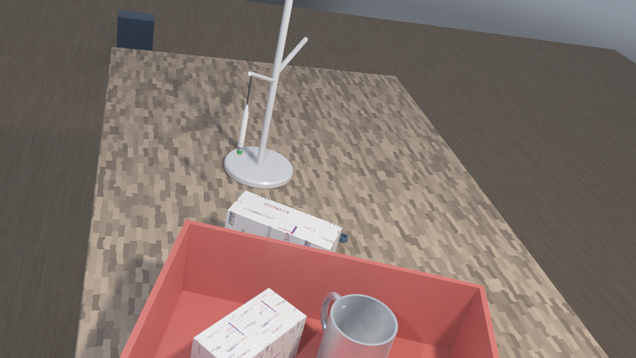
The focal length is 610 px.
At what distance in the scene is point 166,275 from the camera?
705mm

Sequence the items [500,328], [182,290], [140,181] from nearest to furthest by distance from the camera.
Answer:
[182,290] < [500,328] < [140,181]

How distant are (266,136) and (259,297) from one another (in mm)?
416

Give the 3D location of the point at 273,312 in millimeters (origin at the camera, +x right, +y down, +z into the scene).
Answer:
(-54, 162, 747)

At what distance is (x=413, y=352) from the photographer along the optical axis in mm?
841

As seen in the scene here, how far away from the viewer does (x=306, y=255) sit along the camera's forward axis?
79.8 cm

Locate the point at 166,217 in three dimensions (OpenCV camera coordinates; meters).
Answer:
(-0.242, 0.062, 0.980)

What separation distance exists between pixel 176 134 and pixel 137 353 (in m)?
0.630

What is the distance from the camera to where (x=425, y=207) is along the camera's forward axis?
1.166 m

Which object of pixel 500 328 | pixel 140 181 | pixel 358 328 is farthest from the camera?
pixel 140 181

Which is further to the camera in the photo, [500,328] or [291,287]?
[500,328]

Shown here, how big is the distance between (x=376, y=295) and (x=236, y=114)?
0.633 meters

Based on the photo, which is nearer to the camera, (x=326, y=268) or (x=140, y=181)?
(x=326, y=268)

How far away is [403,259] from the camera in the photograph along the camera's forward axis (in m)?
1.016

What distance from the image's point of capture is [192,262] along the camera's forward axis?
0.822 metres

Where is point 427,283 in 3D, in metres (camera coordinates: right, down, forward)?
(0.144, 0.137, 0.804)

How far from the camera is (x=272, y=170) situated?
113.8 cm

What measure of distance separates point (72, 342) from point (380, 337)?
1.416 m

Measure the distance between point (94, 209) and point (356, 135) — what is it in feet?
1.989

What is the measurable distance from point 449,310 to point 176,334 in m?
0.361

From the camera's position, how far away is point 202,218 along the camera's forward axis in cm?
99.8

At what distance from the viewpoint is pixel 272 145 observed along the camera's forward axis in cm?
124.1
